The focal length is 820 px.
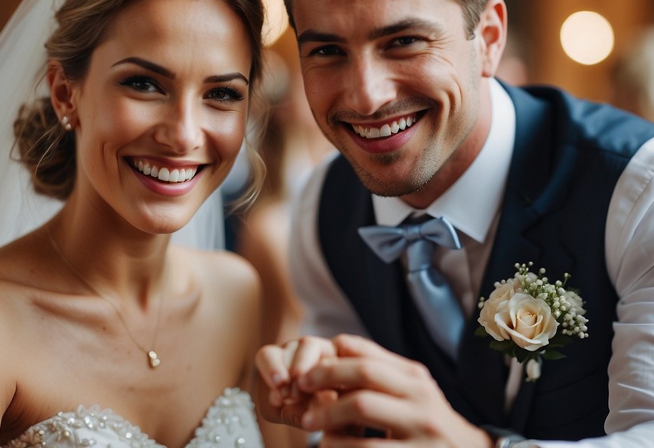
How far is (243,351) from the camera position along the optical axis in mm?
2358

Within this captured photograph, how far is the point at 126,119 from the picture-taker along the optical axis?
6.09 feet

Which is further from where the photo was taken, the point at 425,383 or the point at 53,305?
the point at 53,305

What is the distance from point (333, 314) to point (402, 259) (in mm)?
416

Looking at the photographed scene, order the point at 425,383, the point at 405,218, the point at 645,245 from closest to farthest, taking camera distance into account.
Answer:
the point at 425,383
the point at 645,245
the point at 405,218

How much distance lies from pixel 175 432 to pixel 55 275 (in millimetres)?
497

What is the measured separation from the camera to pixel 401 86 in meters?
2.01

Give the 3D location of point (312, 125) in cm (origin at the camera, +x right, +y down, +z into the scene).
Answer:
(-8, -56, 465)

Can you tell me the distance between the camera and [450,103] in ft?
6.74

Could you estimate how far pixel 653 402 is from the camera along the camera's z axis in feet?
5.64

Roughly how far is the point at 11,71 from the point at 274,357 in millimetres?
1238

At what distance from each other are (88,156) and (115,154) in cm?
8

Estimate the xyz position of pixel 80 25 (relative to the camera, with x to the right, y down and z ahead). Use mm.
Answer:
(-578, -466, 1905)

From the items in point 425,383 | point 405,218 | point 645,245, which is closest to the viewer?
point 425,383

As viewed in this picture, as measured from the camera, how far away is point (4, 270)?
6.36ft

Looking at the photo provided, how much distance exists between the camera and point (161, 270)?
223 centimetres

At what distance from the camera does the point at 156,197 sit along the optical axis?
75.4 inches

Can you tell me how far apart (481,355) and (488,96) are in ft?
2.28

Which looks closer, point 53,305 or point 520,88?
point 53,305

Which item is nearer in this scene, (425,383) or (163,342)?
(425,383)

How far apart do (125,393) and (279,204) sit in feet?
7.04

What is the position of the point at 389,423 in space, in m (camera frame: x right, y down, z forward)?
(0.10, 0.33, 1.39)

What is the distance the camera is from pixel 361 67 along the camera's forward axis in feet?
6.37
